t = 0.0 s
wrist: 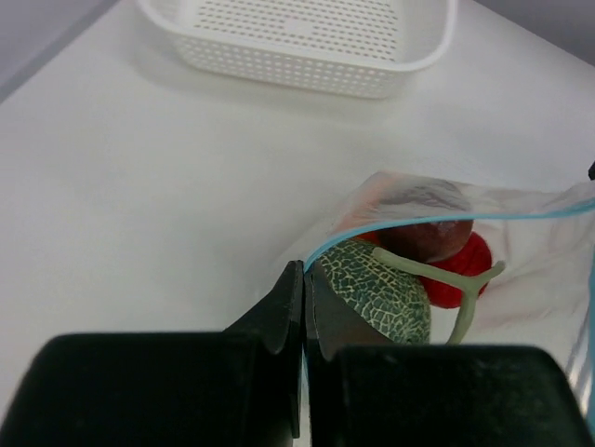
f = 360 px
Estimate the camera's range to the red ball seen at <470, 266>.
~238 mm.

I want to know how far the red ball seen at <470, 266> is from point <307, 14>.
~421 mm.

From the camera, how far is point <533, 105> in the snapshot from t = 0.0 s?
~487 mm.

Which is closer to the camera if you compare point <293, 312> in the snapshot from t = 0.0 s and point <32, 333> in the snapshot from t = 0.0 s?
Point <293, 312> in the snapshot from t = 0.0 s.

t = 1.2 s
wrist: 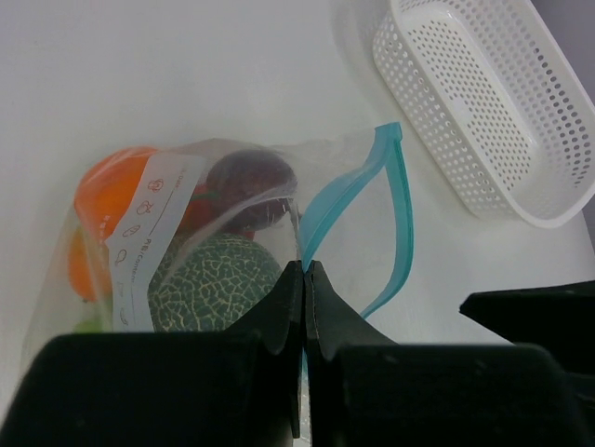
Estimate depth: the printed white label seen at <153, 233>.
~229 mm.

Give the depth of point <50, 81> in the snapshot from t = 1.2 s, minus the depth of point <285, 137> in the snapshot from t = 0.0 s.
-106 mm.

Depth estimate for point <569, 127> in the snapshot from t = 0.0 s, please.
~481 mm.

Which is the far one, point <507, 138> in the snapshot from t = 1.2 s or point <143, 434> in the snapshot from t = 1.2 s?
Point <507, 138> in the snapshot from t = 1.2 s.

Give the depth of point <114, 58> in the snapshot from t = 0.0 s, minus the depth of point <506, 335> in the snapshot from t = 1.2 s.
272 mm.

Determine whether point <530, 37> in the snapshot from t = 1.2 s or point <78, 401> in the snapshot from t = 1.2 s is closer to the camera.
Point <78, 401> in the snapshot from t = 1.2 s.

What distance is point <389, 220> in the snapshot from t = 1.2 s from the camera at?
~441 mm.

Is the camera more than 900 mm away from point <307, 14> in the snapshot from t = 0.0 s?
No.

